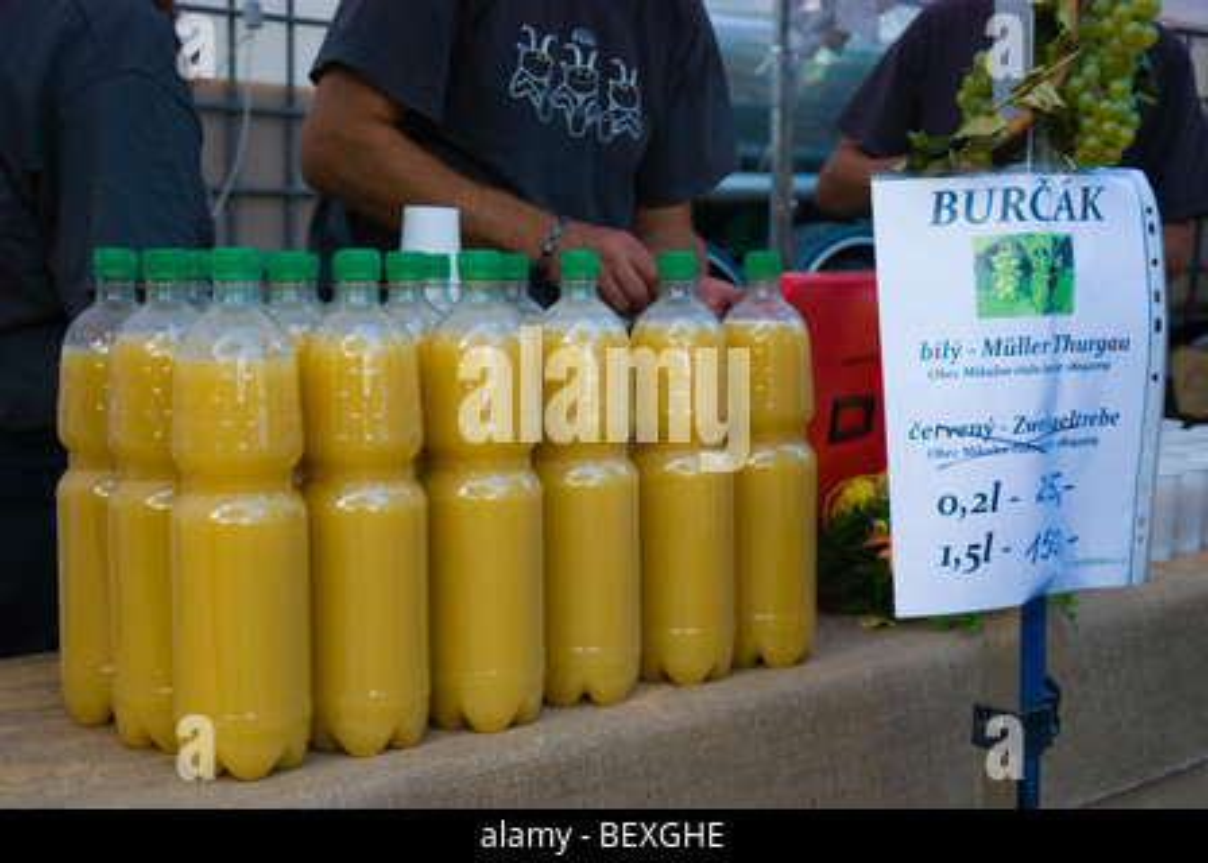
Could you work out the distance between the white paper sign @ (1020, 381) and the plastic bottle @ (238, 529)?
1) 3.5 feet
2) 0.9 feet
3) 0.5 feet
4) 1.8 feet
=> 4
Who's closer to the camera, pixel (786, 532) or the row of plastic bottles?
1) the row of plastic bottles
2) pixel (786, 532)
=> 1
What's the as-the-crow-flies distance from the row of plastic bottles @ (378, 556) to the blue metal pole @ (1031, 689)?
1) 0.5 feet
2) 0.9 feet
3) 0.3 feet
4) 1.7 feet
=> 4
What's the camera depth reading for pixel (200, 624)?
1) 7.5 feet
2) 4.4 feet
=> 2
